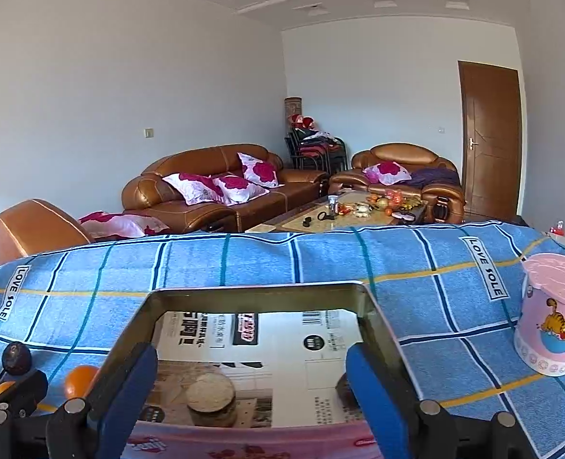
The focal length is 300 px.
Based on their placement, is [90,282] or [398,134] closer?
[90,282]

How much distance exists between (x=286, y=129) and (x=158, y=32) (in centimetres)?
244.5

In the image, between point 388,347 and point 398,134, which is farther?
point 398,134

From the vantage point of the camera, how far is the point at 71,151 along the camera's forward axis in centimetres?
186.0

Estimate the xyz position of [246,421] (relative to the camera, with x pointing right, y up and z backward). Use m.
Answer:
(-0.021, -0.128, -0.166)

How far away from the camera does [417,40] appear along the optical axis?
3.199m

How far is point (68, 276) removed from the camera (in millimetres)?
302

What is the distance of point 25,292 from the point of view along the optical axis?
27.5 cm

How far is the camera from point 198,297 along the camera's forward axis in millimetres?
260

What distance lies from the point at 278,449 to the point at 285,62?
497.0 centimetres

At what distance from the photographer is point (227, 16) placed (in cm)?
307.9

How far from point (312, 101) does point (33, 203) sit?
13.275ft

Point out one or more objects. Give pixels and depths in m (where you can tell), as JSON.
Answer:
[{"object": "tin", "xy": [237, 457], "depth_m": 0.122}, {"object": "pink lidded cup", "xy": [559, 315]}]

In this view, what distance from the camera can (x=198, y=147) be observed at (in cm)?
300.8

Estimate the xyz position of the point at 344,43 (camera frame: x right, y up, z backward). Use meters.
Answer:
(0.993, 2.795, -3.711)

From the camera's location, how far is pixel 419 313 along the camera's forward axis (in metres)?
0.269

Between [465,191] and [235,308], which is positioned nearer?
[235,308]

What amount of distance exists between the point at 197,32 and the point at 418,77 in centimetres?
287.7
